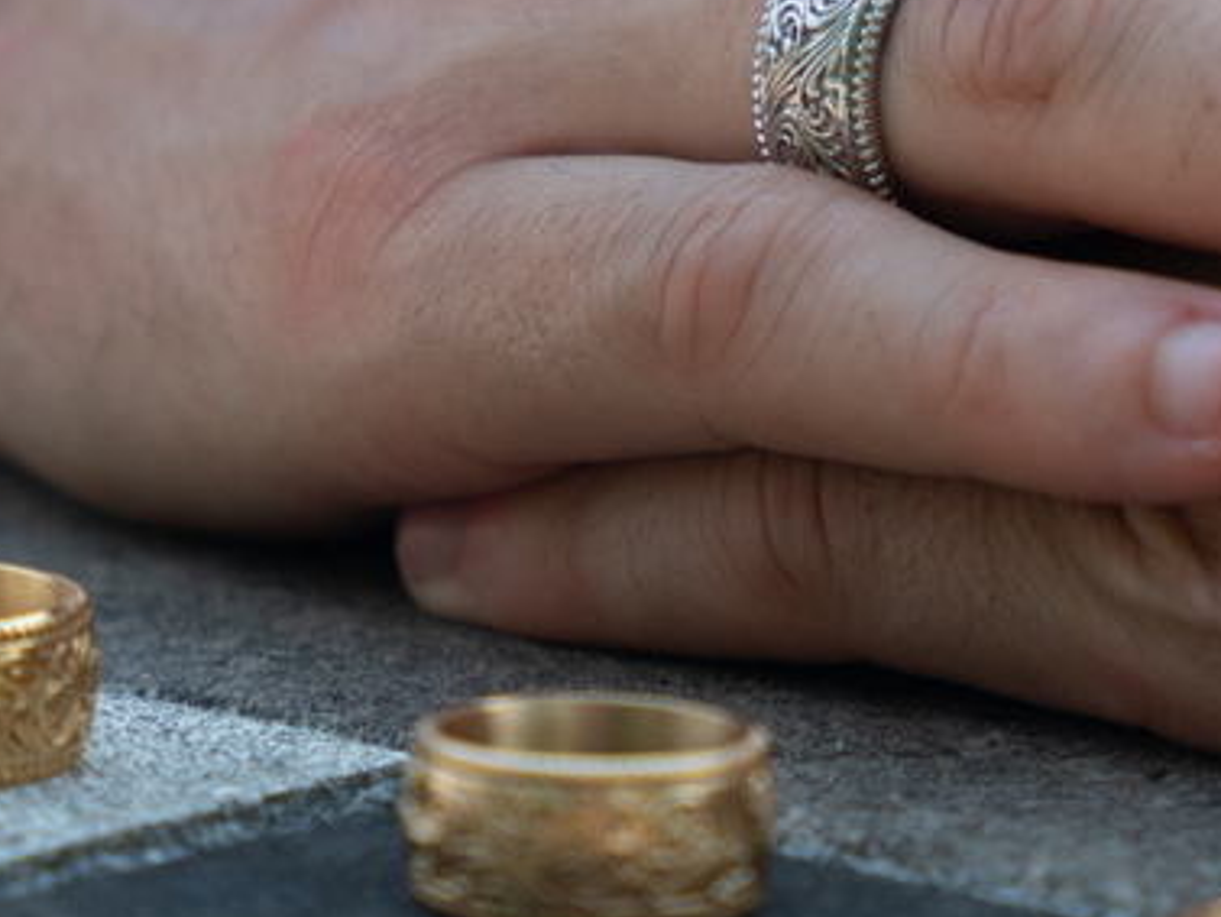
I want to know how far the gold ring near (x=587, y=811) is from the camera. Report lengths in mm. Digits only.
271
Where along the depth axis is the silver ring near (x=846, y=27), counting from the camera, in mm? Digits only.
334
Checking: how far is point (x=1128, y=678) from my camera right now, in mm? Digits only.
316
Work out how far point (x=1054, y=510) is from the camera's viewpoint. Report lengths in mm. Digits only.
319
